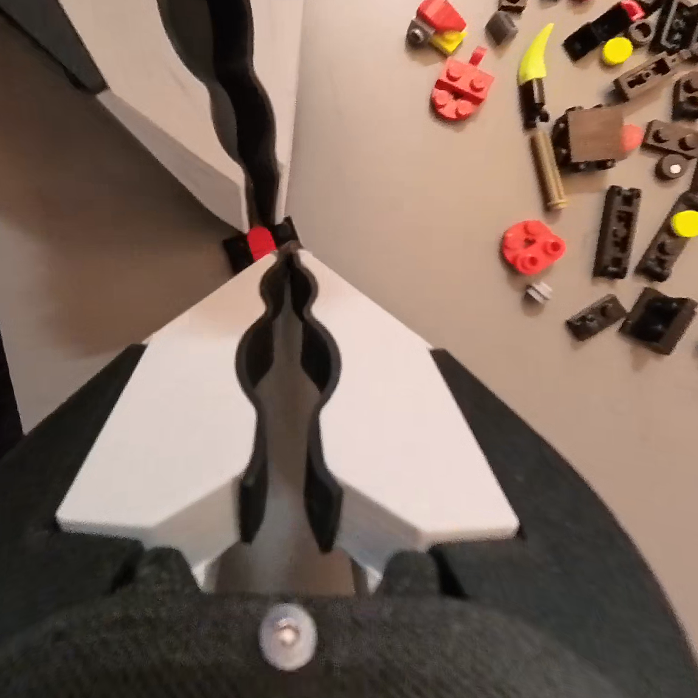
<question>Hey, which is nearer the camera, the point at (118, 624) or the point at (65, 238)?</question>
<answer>point at (118, 624)</answer>
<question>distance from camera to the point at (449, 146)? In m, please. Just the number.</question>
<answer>0.160</answer>
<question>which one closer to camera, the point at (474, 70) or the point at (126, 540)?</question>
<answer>point at (126, 540)</answer>
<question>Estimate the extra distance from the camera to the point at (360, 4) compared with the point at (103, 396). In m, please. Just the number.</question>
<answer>0.073</answer>
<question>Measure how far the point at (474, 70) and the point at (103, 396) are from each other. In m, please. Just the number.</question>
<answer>0.145</answer>
